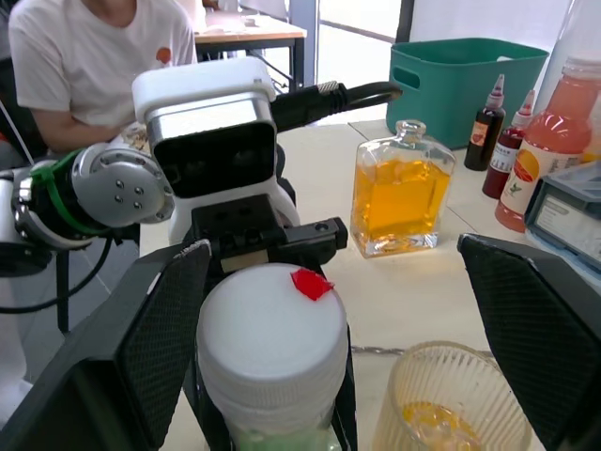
What's the range from the camera to the spot at pixel [32, 29], in meters? Leave out the unit.
Answer: 0.808
how far away is the spot at pixel [231, 404] from the camera in this shot
I need it in meters. Leave out the unit.
Answer: 0.089
How far does the spot at pixel [240, 157] lie from the point of view of this shot, in meters? Leave out the unit.
Answer: 0.126
Depth to the spot at pixel [275, 341], please. I need it in meters. Leave out the unit.
Answer: 0.089
